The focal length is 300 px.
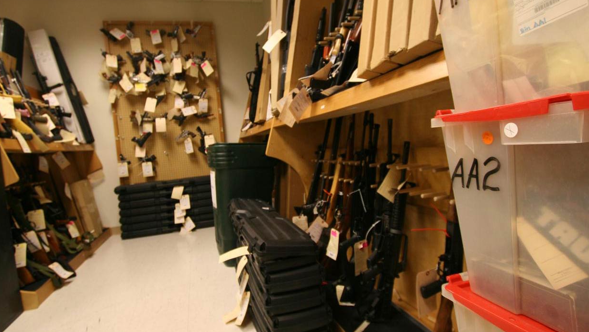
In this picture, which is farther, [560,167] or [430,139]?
[430,139]

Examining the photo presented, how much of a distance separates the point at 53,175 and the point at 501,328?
3.63 metres

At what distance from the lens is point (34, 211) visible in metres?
2.19

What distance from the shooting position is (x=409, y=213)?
124cm

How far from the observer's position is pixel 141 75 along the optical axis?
3.36m

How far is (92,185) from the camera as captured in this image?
11.1ft

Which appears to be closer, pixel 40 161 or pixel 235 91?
pixel 40 161

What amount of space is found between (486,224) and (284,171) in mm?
1960

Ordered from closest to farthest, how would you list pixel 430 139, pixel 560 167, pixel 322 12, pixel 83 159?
pixel 560 167 < pixel 430 139 < pixel 322 12 < pixel 83 159

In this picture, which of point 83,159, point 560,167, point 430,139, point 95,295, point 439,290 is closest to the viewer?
point 560,167

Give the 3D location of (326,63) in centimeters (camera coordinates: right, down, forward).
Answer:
(14, -43, 128)

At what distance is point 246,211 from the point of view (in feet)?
5.52

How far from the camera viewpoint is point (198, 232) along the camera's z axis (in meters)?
3.21

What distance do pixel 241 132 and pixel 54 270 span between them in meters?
1.94

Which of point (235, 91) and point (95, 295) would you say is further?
point (235, 91)

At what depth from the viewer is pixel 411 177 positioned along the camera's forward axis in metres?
1.17

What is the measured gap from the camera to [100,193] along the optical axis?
3420 mm

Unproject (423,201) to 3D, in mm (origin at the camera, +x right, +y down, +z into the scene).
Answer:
(496, 140, 1127)

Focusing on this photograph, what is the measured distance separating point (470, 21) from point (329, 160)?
1.18 metres

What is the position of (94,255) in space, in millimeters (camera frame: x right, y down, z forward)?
(-1766, 797, 2630)

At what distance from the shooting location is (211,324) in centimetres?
143

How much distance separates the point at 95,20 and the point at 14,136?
209 cm

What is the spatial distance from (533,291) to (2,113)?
2659 millimetres
